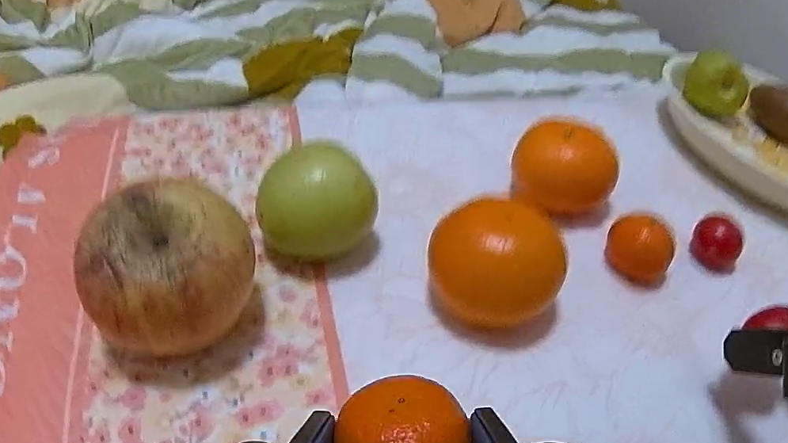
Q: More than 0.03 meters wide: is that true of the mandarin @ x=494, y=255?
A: Yes.
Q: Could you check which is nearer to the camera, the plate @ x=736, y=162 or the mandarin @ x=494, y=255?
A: The mandarin.
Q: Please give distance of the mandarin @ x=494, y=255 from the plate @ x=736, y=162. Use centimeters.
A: Roughly 22.1 centimeters.
